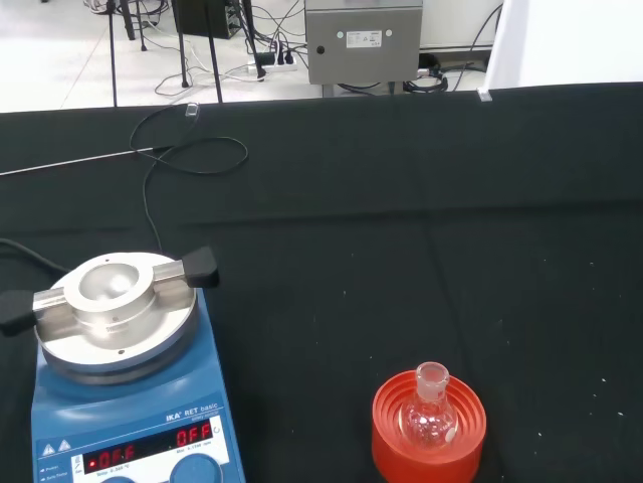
### Say which is more distant from the camera: the flask @ [428, 413] or the spot at pixel [212, 95].
The spot at pixel [212, 95].

### How far is the spot at pixel [218, 401] away from the flask @ [428, 413]? Give it in cm. Roughly is fine.
18 cm.

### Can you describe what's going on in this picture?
A table covered in black cloth holds a blue lab device with a metal piece on top at the left, and a small piece of clear glassware in a red holder at the right. Behind the table, a grey metal box and a tangle of cables can be seen on a pale floor.

### Which of the spot at pixel [211, 185] and the spot at pixel [218, 401] is at the front, depth-wise?
The spot at pixel [218, 401].

### Which is further into the scene, the hotplate @ [122, 401] or the spot at pixel [536, 340]?
The spot at pixel [536, 340].

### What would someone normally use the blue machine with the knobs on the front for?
It is normally used to heat and stir liquids in a laboratory.

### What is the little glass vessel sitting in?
A round red holder

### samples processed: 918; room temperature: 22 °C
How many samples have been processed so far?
So far, 918 samples have been processed.

